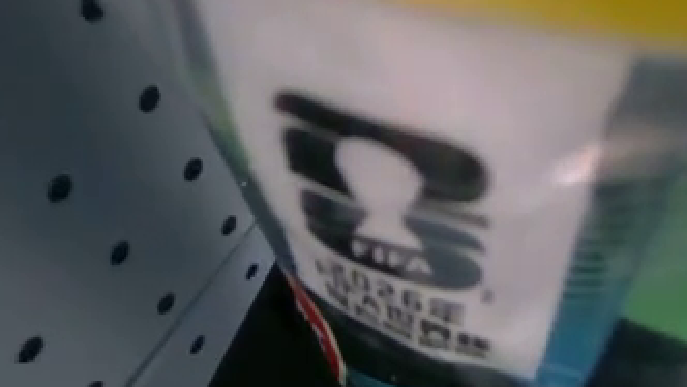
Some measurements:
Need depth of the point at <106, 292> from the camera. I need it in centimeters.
15.8 cm
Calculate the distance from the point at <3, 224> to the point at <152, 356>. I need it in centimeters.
6.4 cm
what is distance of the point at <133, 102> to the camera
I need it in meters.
0.143 m
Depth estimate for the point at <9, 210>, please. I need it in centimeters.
12.8 cm
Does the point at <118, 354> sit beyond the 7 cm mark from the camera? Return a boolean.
true
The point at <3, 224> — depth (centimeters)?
12.8 cm
